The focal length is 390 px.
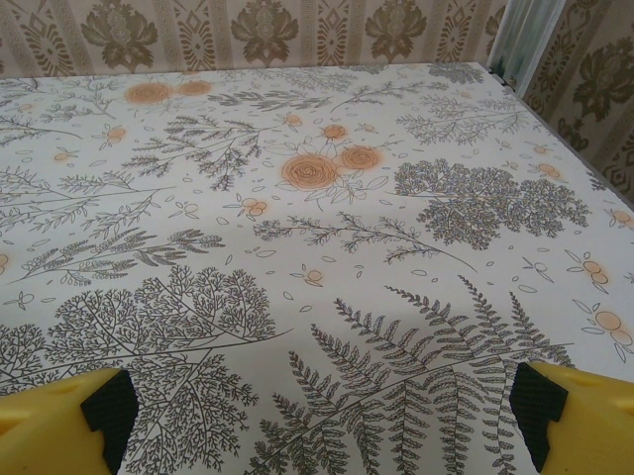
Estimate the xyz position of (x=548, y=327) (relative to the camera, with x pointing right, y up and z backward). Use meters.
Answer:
(0.118, -0.046, -0.197)

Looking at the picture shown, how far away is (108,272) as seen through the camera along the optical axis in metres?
0.209

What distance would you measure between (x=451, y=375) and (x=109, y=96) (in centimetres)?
34.8

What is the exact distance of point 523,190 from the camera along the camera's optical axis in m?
0.272

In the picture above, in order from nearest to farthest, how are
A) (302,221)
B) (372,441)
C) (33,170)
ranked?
(372,441) → (302,221) → (33,170)

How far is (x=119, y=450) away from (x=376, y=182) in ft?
0.726

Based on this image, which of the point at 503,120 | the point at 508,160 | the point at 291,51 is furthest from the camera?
the point at 291,51

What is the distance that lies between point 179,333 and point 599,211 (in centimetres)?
27.7

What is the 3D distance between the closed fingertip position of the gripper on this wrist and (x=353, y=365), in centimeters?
9.0

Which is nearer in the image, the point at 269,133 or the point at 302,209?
the point at 302,209

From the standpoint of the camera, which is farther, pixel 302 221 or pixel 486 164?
pixel 486 164

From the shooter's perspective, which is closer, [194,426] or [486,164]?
[194,426]

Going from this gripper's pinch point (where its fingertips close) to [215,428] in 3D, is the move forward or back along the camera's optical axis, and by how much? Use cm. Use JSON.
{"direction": "forward", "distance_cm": 6.5}

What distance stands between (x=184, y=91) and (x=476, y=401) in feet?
1.091

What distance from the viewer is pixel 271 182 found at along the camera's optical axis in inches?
10.51

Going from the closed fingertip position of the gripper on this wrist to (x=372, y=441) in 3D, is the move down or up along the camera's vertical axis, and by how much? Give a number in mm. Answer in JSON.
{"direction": "down", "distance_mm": 48}

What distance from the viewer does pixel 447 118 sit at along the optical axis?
337 millimetres

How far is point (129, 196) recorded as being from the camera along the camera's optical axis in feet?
0.825

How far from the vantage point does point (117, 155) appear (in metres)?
0.281

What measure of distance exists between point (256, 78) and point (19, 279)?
261 millimetres

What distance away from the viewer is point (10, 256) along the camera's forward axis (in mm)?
214

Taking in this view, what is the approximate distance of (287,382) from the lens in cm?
17.2

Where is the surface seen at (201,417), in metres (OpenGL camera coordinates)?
(-0.050, -0.075, -0.161)

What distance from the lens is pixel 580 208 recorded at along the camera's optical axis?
26.2 cm

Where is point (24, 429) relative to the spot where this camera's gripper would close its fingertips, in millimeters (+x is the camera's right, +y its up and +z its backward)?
(-51, 3, 29)

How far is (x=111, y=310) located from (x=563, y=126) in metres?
0.452

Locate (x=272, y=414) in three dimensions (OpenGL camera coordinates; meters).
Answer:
(-0.020, -0.075, -0.163)
